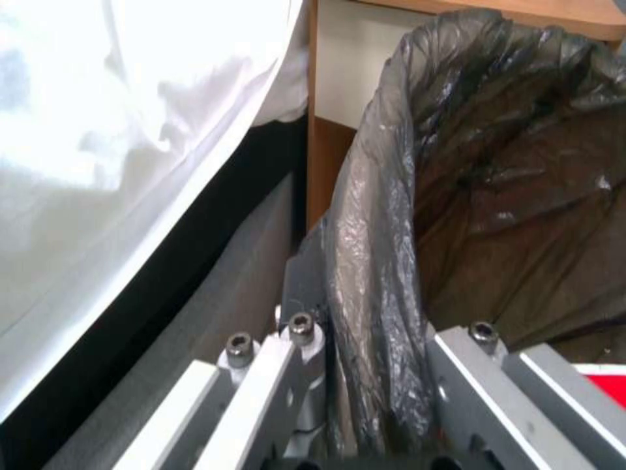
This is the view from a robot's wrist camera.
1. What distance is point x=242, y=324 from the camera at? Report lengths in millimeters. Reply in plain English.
The camera sees point x=242, y=324 at a depth of 483 millimeters.
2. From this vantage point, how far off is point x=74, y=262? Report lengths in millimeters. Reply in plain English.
The camera is separated from point x=74, y=262 by 187 millimeters.
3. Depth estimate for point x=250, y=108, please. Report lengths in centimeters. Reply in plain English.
Along the camera's viewing axis, point x=250, y=108 is 25.0 centimeters out.
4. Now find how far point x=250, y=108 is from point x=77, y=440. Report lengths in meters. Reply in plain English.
Point x=77, y=440 and point x=250, y=108 are 0.300 meters apart.
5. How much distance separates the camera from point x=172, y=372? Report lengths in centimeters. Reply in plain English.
Measured from the camera, point x=172, y=372 is 36.9 centimeters away.
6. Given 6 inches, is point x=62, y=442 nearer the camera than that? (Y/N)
N
